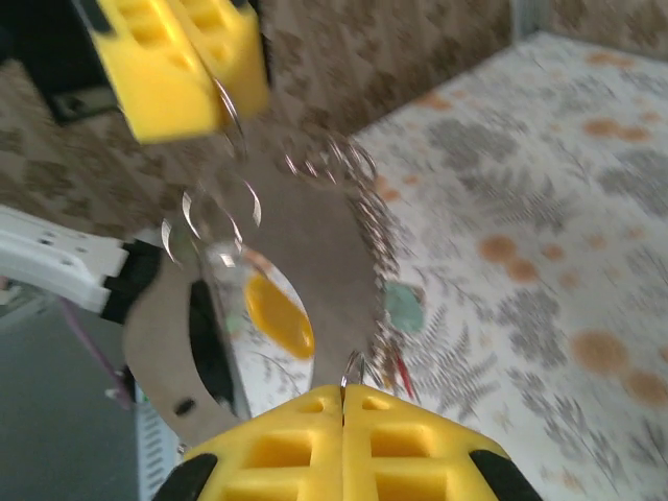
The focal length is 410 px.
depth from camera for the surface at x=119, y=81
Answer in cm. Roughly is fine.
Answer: ~12 cm.
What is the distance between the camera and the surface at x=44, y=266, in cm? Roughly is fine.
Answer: ~37 cm.
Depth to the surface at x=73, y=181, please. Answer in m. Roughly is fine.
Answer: ~0.65 m.
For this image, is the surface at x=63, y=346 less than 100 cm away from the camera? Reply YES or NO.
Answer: YES.
